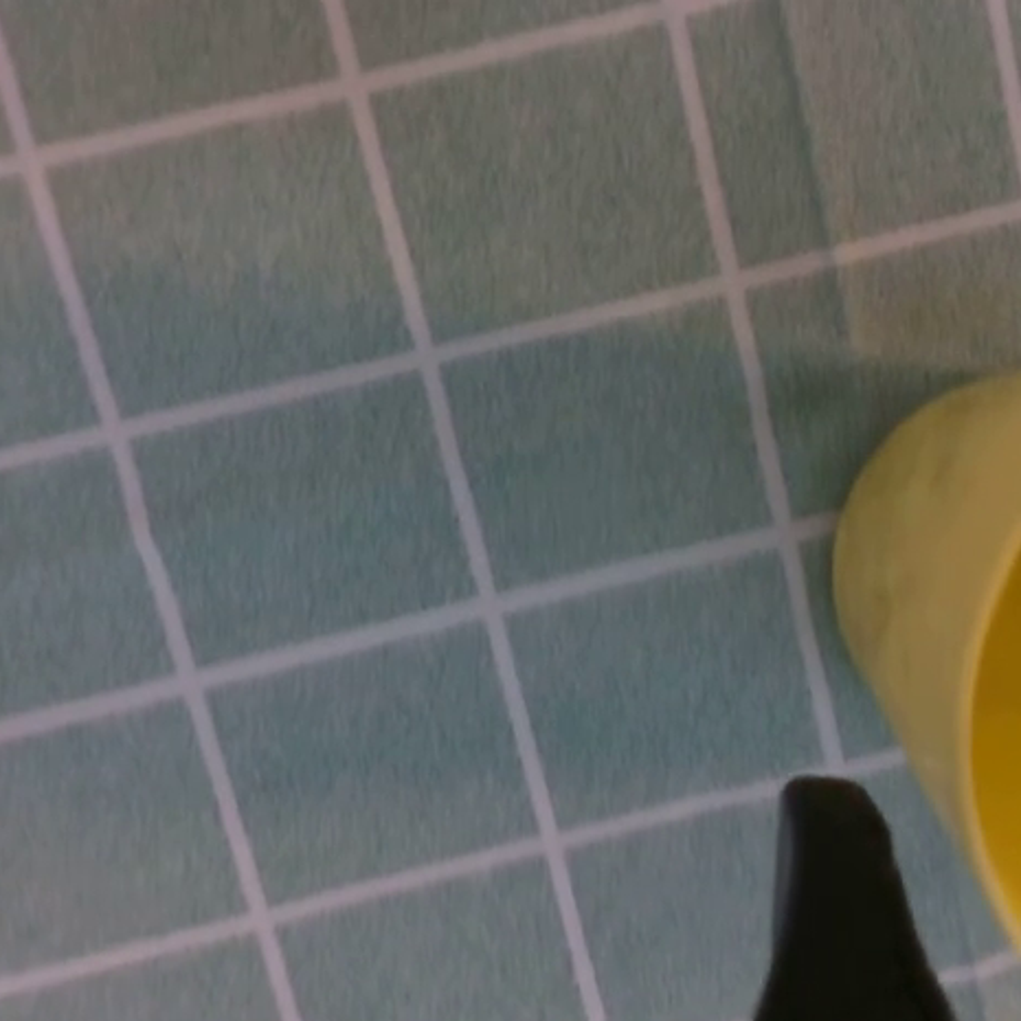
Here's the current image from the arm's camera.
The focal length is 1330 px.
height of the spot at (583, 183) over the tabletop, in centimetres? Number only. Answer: 0.0
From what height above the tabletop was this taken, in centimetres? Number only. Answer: 20.7
